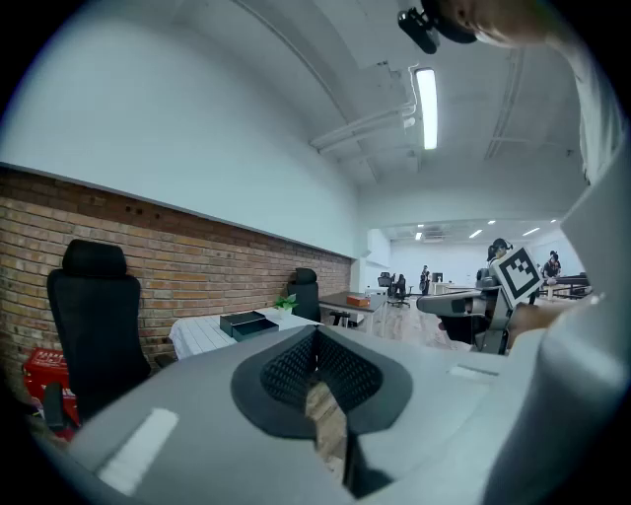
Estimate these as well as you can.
what is distance of pixel <380, 256> to the camera
Measure in feet. Round it.
17
what is distance of pixel <270, 167> to the camera
Measure in feet. Round it.
4
what is distance of pixel <399, 334> to the camera
Measure in feet. Round it.
8
what is distance of pixel <325, 139> to the camera
Measure in feet. Round it.
5
